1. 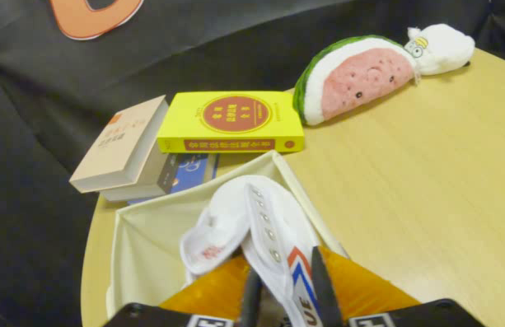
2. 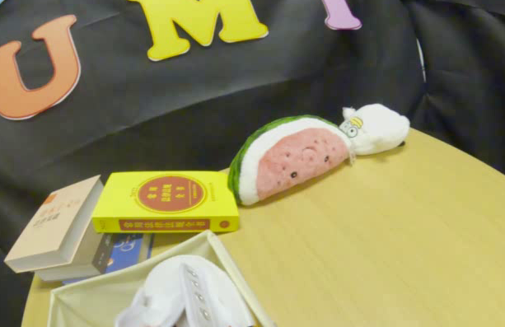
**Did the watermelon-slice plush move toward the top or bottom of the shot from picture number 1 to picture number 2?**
Bottom

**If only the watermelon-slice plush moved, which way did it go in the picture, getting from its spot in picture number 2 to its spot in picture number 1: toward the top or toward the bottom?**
Toward the top

